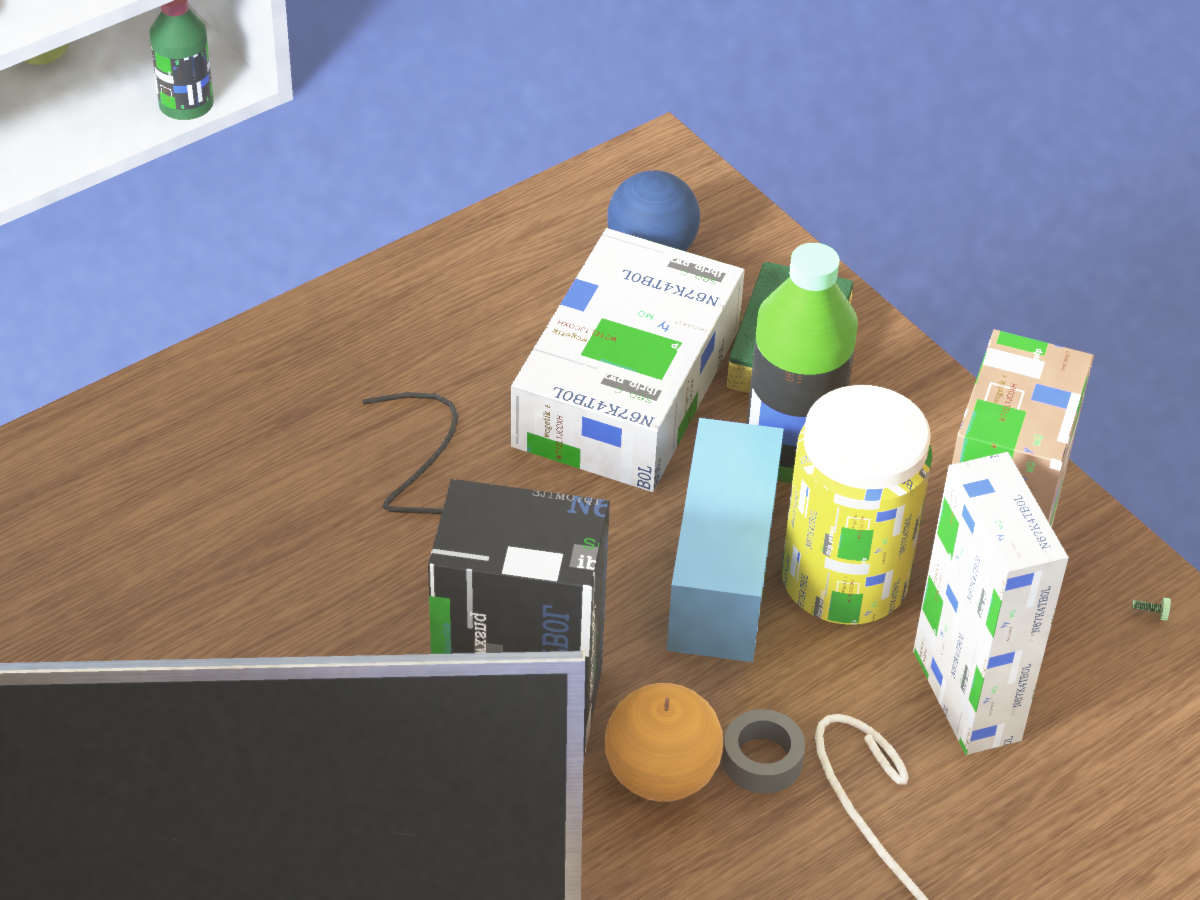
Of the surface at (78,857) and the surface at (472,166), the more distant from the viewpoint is the surface at (472,166).
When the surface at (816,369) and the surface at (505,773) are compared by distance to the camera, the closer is the surface at (505,773).
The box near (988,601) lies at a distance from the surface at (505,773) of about 1 foot.
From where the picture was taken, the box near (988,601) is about 5 feet away.
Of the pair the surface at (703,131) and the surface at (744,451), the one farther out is the surface at (703,131).
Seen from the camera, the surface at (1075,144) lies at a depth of 9 feet.
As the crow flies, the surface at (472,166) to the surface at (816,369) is 4 feet.
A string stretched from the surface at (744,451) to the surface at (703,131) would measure 4 feet.
